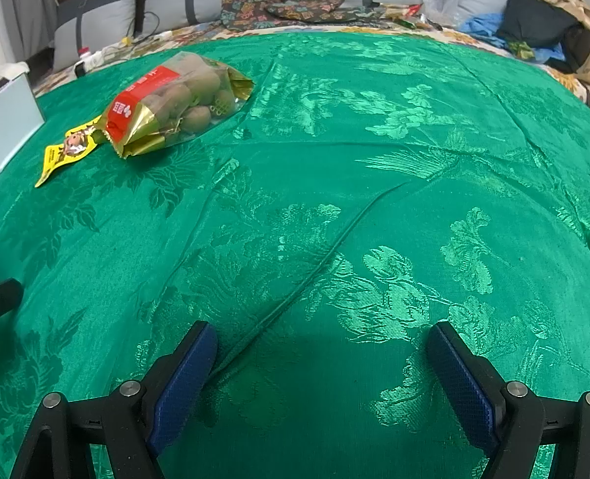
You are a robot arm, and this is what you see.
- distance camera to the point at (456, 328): 11cm.
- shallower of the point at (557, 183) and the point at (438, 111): The point at (557, 183).
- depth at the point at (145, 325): 12cm.
